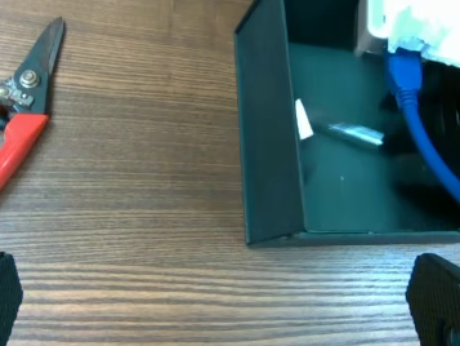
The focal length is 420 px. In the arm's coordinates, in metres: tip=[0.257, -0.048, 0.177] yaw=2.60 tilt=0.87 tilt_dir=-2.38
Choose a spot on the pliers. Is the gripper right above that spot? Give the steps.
Pliers: at (5, 106)
Going straight down, the gripper lands at: (124, 281)
Error right in the picture ≈ -0.087 m
Error up in the picture ≈ 0.105 m
Picture right, in the arm's axes = (cos(yaw), sin(yaw)) = (cos(2.60), sin(2.60)) = (-0.857, 0.516)
Picture up, in the arm's axes = (-sin(yaw), cos(yaw)) = (-0.516, -0.857)
Move = error right · picture right + error up · picture up = -0.087 · (-0.857, 0.516) + 0.105 · (-0.516, -0.857) = (0.020, -0.135) m
New position = tip + move = (0.257, -0.048) + (0.020, -0.135) = (0.277, -0.183) m
Distance to move = √(0.020² + (-0.135)²) = 0.136 m
Lined up (within 0.02 m)? 0.136 ≥ 0.02, so no
